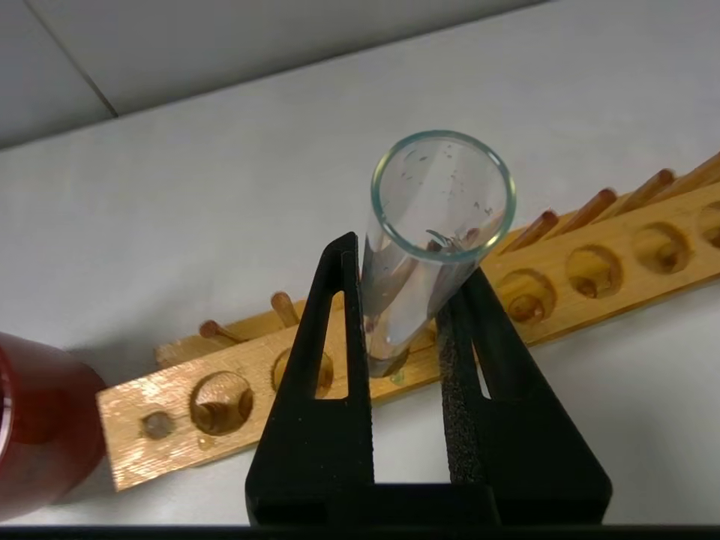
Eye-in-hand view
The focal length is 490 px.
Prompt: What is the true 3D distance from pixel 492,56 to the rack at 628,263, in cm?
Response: 19.6 centimetres

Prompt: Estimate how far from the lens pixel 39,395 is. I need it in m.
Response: 0.187 metres

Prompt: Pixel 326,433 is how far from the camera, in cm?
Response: 7.7 centimetres

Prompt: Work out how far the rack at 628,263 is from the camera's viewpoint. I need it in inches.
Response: 7.5 inches

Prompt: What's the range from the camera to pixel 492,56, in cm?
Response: 32.5 centimetres

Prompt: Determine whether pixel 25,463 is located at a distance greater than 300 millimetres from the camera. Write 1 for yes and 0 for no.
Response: 0

